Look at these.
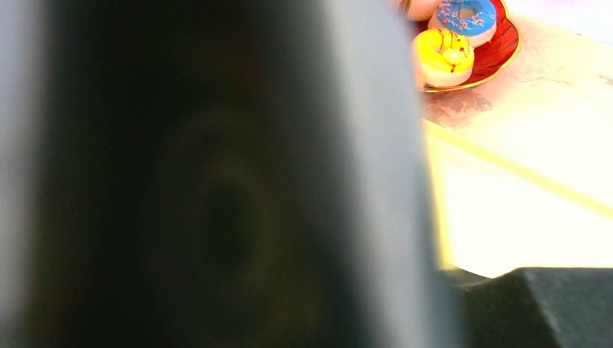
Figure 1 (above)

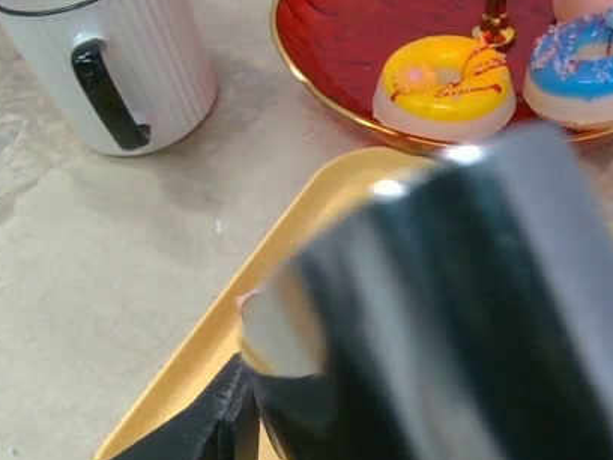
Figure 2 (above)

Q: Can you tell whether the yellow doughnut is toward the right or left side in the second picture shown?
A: Right.
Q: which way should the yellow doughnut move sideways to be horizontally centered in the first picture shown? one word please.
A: Left.
